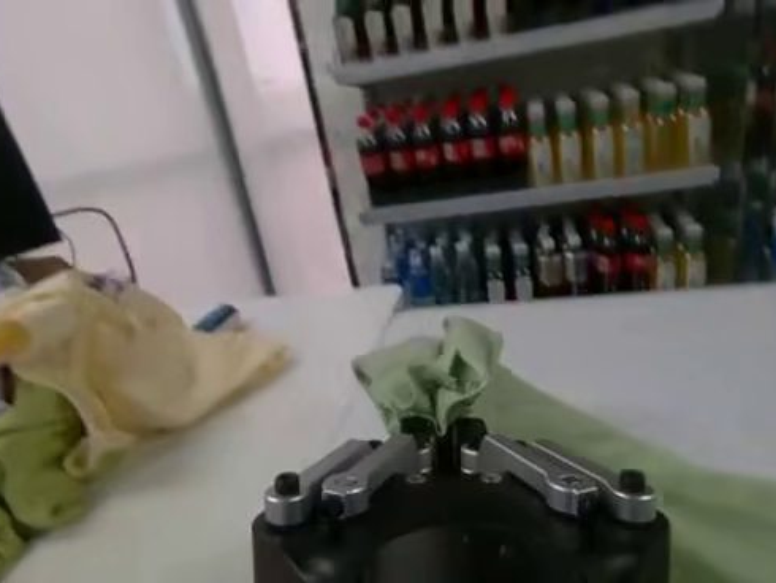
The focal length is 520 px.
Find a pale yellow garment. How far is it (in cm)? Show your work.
Pixel: (105, 347)
Edges: (81, 272), (159, 430)
Span in the image = sqrt((159 - 81)^2 + (430 - 272)^2) = 176 px
Actual span ≈ 15.8 cm
Depth = focal length * actual span / span in the image = 520 * 15.8 / 176 = 46.7 cm
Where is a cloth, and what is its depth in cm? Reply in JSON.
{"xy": [764, 531], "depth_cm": 29.4}
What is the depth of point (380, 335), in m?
0.588
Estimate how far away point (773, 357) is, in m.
0.438
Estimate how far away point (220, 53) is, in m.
1.992
